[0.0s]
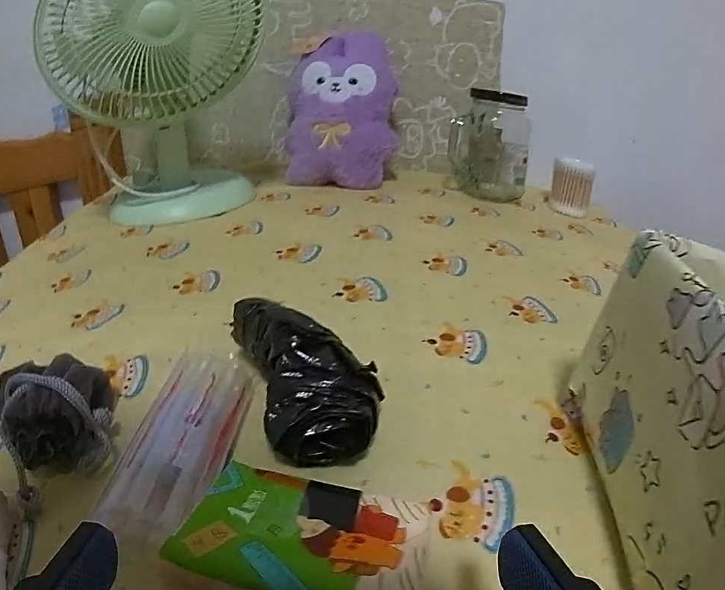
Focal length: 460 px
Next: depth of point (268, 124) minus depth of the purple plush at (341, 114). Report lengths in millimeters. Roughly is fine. About 106 millimetres.
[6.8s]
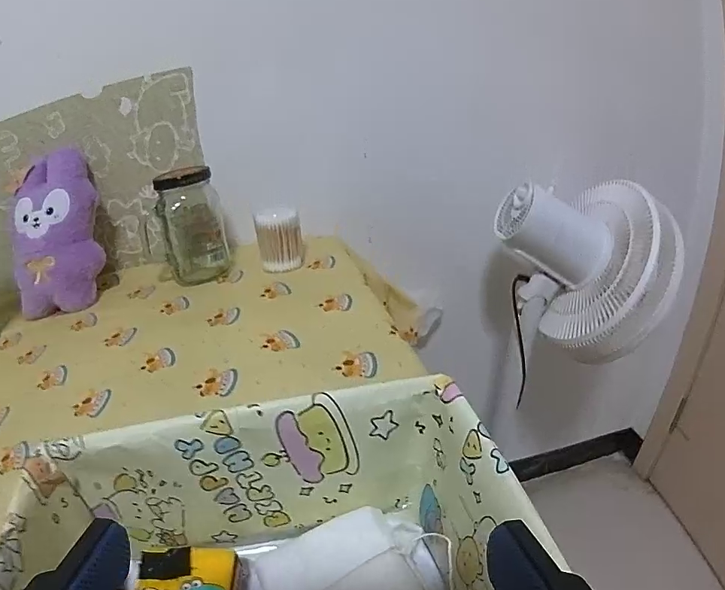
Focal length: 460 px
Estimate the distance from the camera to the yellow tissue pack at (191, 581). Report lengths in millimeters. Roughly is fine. About 167 millimetres.
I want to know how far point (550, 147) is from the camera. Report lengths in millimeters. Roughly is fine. About 733 millimetres.
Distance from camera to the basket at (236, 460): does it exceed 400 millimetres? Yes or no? No.
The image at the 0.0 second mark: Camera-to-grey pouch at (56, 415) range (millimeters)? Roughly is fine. About 149 millimetres.
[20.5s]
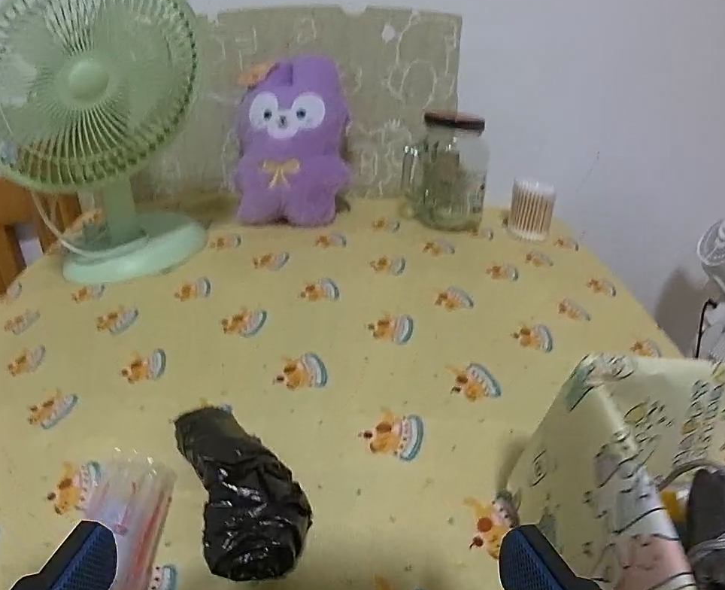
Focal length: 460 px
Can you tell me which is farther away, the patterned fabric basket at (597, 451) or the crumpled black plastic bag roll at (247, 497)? The crumpled black plastic bag roll.
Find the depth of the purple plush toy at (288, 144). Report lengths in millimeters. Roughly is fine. About 514 millimetres.
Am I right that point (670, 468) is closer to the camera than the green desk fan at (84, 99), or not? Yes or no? Yes.
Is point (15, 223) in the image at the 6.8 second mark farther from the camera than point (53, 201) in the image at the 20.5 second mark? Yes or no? No.
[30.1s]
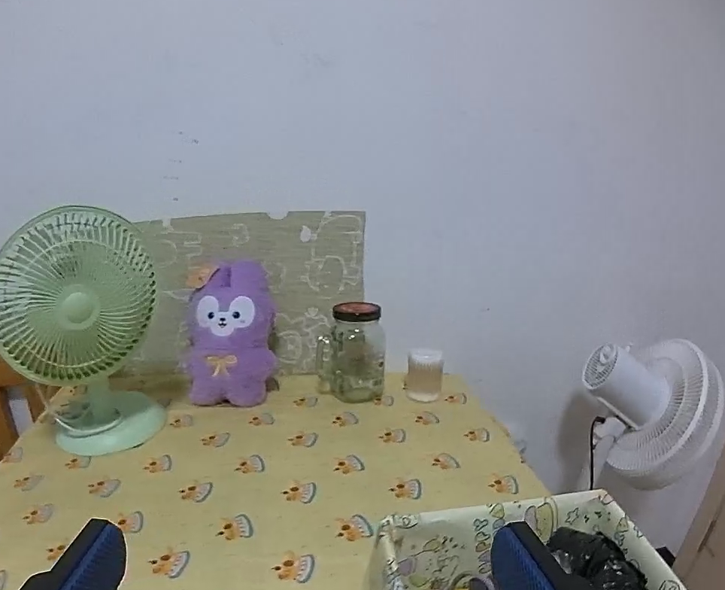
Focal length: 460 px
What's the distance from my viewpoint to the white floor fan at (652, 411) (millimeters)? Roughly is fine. About 688 millimetres.
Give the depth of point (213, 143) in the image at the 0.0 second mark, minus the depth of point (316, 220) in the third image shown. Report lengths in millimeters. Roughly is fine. 100 millimetres.
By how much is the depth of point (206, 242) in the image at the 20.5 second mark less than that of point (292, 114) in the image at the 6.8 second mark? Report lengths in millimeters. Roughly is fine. 101 millimetres.
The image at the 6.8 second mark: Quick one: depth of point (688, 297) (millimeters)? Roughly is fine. About 938 millimetres.
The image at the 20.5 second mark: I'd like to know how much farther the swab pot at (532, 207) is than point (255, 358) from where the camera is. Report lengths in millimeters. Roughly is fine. About 222 millimetres.
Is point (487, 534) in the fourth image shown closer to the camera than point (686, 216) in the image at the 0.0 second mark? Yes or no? Yes.
